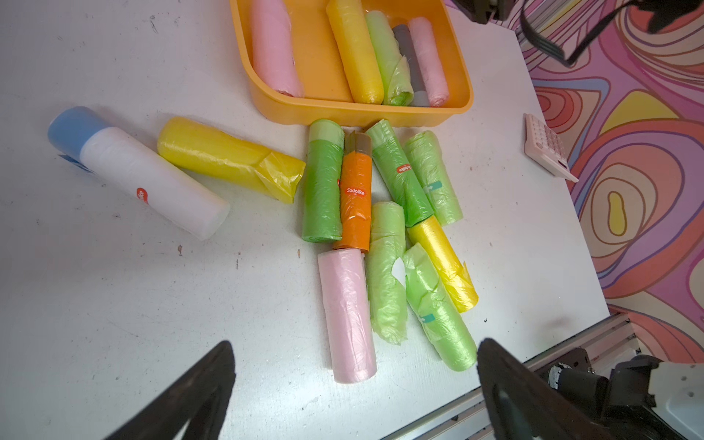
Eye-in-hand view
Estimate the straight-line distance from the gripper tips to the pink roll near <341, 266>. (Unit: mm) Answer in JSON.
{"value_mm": 178}

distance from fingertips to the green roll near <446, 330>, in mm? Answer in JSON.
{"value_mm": 258}

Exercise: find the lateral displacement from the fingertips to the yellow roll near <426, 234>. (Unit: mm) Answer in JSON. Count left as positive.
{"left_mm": -102}

